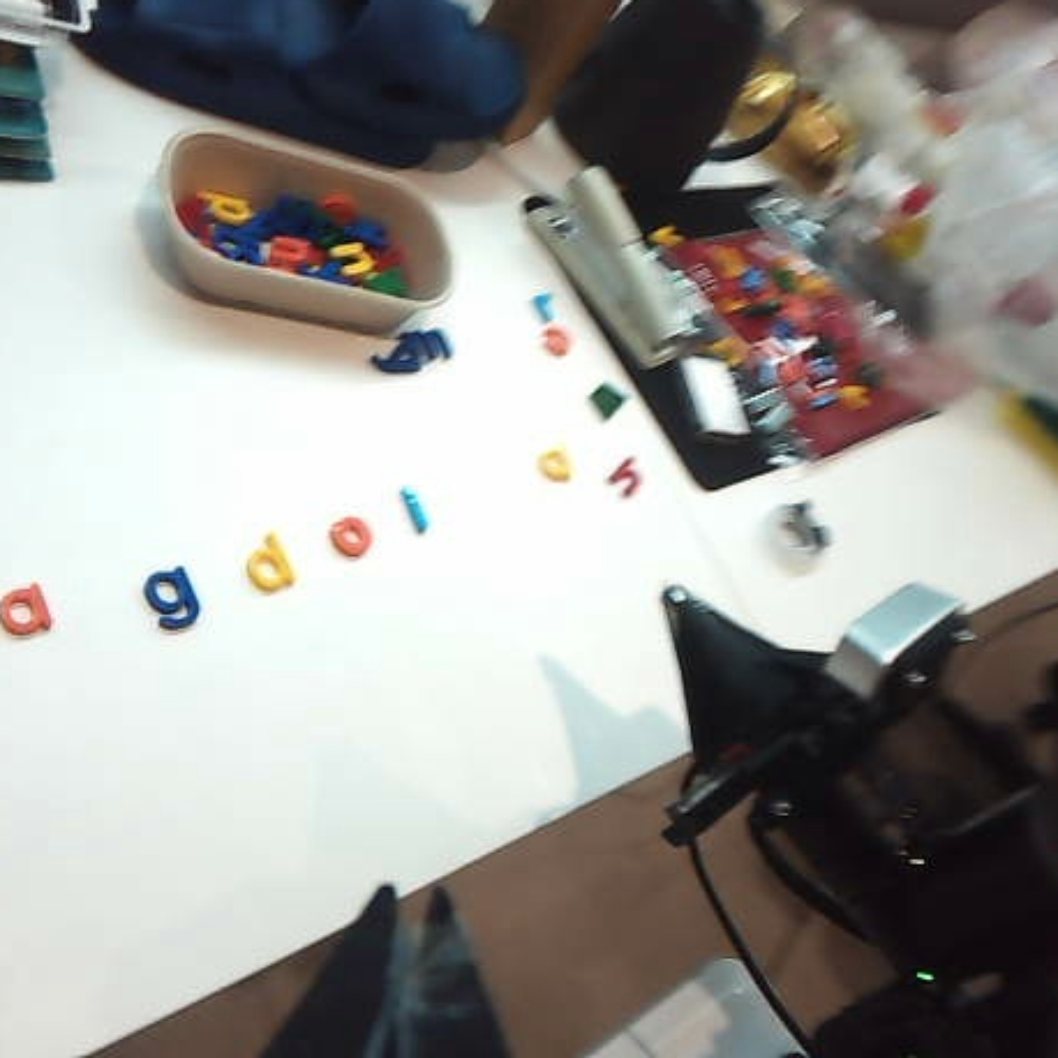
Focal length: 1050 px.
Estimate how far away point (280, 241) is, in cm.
68.8
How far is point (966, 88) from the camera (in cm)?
125.7
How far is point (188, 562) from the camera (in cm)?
55.7
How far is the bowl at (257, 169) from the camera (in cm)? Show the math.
Physical size: about 18.5 cm
Opposite edges: (164, 200), (451, 271)
Apparent size = sqrt((451 - 164)^2 + (271 - 200)^2) = 296 px
Depth = focal length * physical size / apparent size = 1050 * 18.5 / 296 = 65.6 cm
